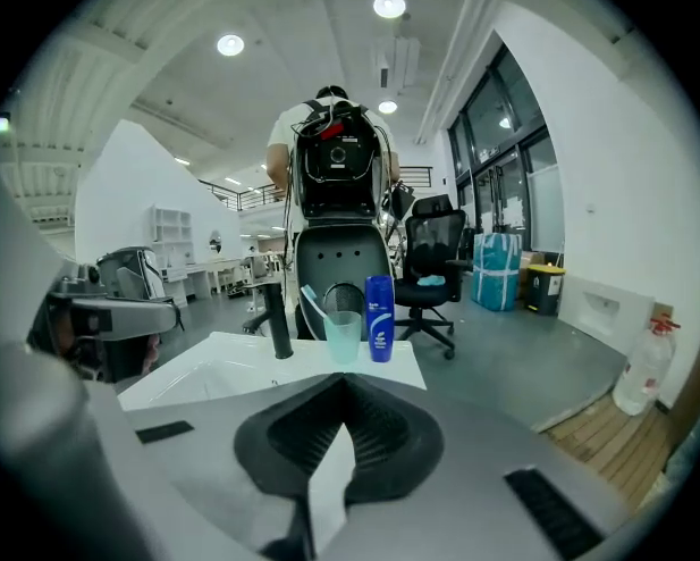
Operator: Estimate, in the real 3D scene, the distance from the surface at (200, 294) to the toothbrush near (313, 302). [m] Reply in plain English.
Robot: About 3.920 m.
Operator: At what distance from the camera does the surface at (195, 262) appear (m)? Reply in plain English.
Robot: The camera is 2.774 m from the surface at (195, 262).
Operator: In the actual world, the surface at (315, 362) is how far from the surface at (452, 363) (m)? Reply in plain English.
Robot: That's roughly 0.980 m.
Operator: closer to camera: the toothbrush near (313, 302) or the surface at (312, 212)? Reply in plain English.
Robot: The toothbrush near (313, 302) is closer to the camera.
Operator: Depth of the surface at (315, 362) from the viewer (m)? Reply in plain English.
Robot: That's 0.348 m.
Operator: Looking at this photo, what's the depth of the surface at (328, 349) (m)? Reply in plain English.
Robot: Approximately 0.389 m.
